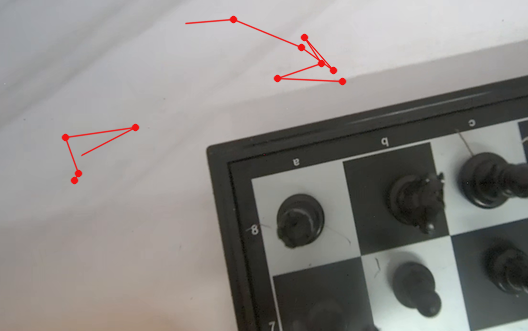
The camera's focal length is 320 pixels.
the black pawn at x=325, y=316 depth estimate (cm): 11.7
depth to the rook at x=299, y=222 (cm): 10.4
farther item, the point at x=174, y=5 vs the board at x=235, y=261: point at x=174, y=5
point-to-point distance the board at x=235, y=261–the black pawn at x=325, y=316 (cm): 3.9
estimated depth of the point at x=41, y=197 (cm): 16.9
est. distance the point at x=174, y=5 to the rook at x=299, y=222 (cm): 11.5
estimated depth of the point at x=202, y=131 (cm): 15.6
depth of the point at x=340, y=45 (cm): 14.4
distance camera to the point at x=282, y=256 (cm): 12.6
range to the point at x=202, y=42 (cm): 15.7
